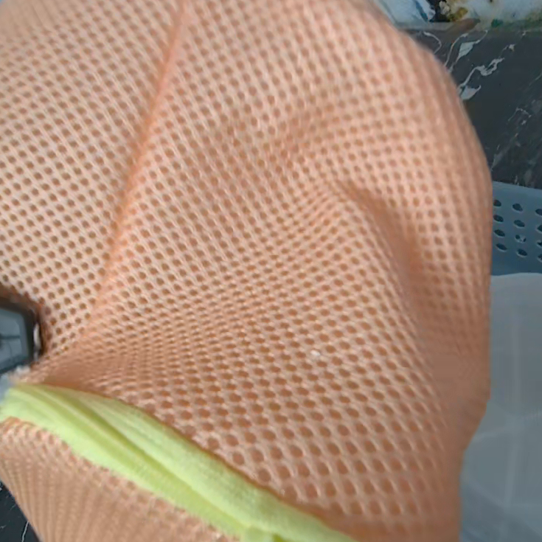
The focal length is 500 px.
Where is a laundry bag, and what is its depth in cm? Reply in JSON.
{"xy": [237, 167], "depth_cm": 14.6}
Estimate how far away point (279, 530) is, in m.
0.087
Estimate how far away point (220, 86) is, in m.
0.150
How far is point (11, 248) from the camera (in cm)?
13.0
